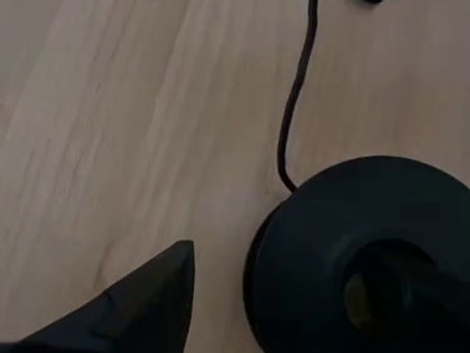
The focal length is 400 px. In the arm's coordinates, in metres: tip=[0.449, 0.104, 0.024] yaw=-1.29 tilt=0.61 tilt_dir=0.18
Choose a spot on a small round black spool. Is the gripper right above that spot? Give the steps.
Small round black spool: pixel (374, 199)
Going straight down, the gripper lands at: (281, 259)
Gap right in the image ~ 0.023 m
Gap up in the image ~ 0.014 m
Image right, in the arm's axes = (cos(yaw), sin(yaw)) = (cos(-1.29), sin(-1.29)) = (0.277, -0.961)
Image up, in the arm's axes = (-sin(yaw), cos(yaw)) = (0.961, 0.277)
Move = gap right * image right + gap up * image up = 0.023 * (0.277, -0.961) + 0.014 * (0.961, 0.277) = (0.020, -0.018) m
New position = tip + move = (0.449, 0.104) + (0.020, -0.018) = (0.469, 0.086) m
Length of the move = sqrt(0.020**2 + (-0.018)**2) = 0.027 m
Lined up (within 0.02 m)? 0.027 >= 0.02, so no
